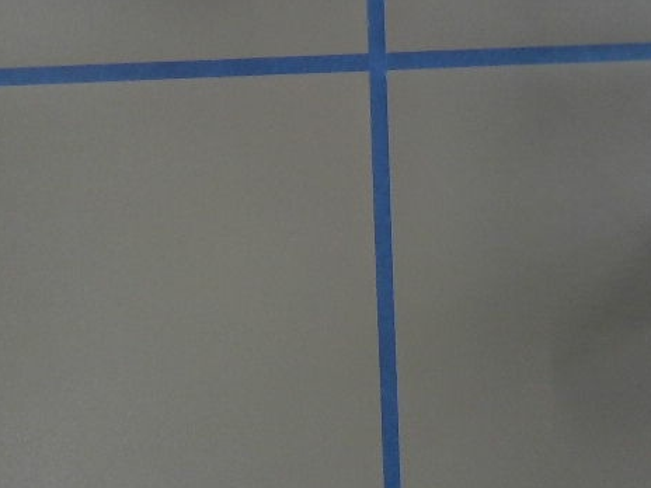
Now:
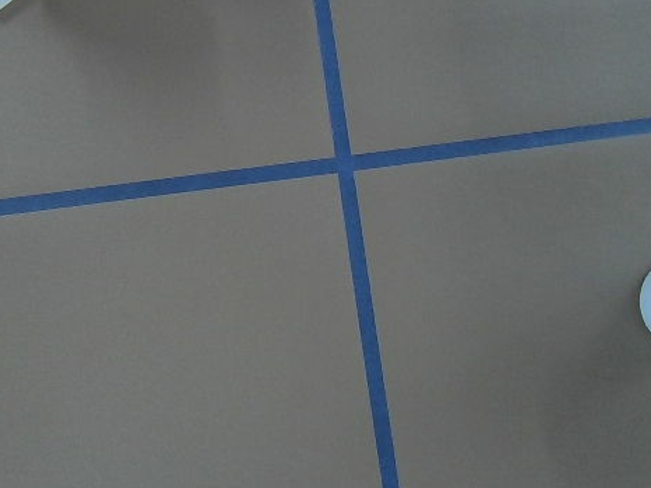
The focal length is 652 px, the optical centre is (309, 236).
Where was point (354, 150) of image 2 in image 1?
[389, 48]
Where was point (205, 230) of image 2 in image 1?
[222, 121]
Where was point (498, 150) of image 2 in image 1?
[546, 62]
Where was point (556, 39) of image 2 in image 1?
out of view
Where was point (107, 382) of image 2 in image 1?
[111, 268]
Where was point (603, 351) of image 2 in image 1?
[627, 287]
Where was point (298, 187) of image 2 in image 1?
[324, 83]
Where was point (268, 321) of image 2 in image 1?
[280, 223]
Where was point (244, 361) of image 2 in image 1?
[252, 261]
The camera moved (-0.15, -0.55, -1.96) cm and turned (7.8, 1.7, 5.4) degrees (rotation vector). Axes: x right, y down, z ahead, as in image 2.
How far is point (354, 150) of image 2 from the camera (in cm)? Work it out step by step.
Same point in image 1: (389, 48)
Lens distortion: small
Corrected for the turn = (389, 48) rotated by (-7.8, -1.7, -5.4) degrees = (354, 136)
Shift in y = 136 - 150 = -14 px
Pixels from centre = 136 - 236 = -100 px
Depth = (focal length × move down - pixels from centre × move ahead) / shift = (652 × (-0.55) - (-100) × (-1.96)) / (-14) = (-358.6 - 196) / (-14) = -554.6 / (-14) = 39.6 cm
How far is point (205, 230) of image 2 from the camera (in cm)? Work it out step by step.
Same point in image 1: (222, 121)
Lens distortion: small
Corrected for the turn = (222, 121) rotated by (-7.8, -1.7, -5.4) degrees = (197, 220)
Shift in y = 220 - 230 = -10 px
Pixels from centre = 220 - 236 = -16 px
Depth = (focal length × move down - pixels from centre × move ahead) / shift = (652 × (-0.55) - (-16) × (-1.96)) / (-10) = (-358.6 - 31.36) / (-10) = -389.96 / (-10) = 39.0 cm
